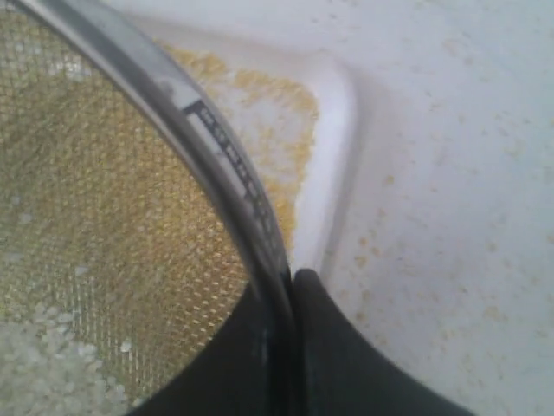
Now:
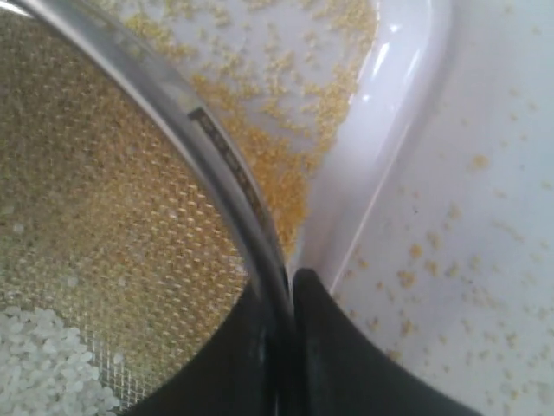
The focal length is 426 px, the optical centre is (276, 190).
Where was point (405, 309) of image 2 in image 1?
[371, 274]
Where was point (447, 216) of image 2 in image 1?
[384, 209]
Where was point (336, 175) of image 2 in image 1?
[310, 193]
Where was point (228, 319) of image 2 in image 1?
on the gripper
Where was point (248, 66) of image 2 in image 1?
[248, 138]
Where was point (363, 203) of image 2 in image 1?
[330, 208]
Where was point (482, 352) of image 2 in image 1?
[427, 295]
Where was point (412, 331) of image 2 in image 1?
[379, 289]
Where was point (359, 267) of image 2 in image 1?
[336, 251]
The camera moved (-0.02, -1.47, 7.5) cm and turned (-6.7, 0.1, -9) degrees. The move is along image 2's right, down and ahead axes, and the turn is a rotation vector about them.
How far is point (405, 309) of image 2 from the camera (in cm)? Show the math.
In image 1: (371, 274)
Lens distortion: small
Corrected for the turn = (371, 274) rotated by (6.7, -0.1, 9) degrees = (358, 237)
Disparity in y = 237 - 309 = -72 px
Pixels from centre = 237 - 190 = 47 px
Depth = (focal length * move down - pixels from centre * move ahead) / disparity = (426 * (-1.47) - 47 * 7.5) / (-72) = (-626.22 - 352.5) / (-72) = -978.72 / (-72) = 13.6 cm
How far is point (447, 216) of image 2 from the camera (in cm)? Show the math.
In image 1: (384, 209)
Lens distortion: small
Corrected for the turn = (384, 209) rotated by (6.7, -0.1, 9) degrees = (383, 176)
Disparity in x = 383 - 447 = -64 px
Pixels from centre = 383 - 276 = 107 px
Depth = (focal length * move right - pixels from centre * move ahead) / disparity = (426 * (-0.02) - 107 * 7.5) / (-64) = (-8.52 - 802.5) / (-64) = -811.02 / (-64) = 12.7 cm
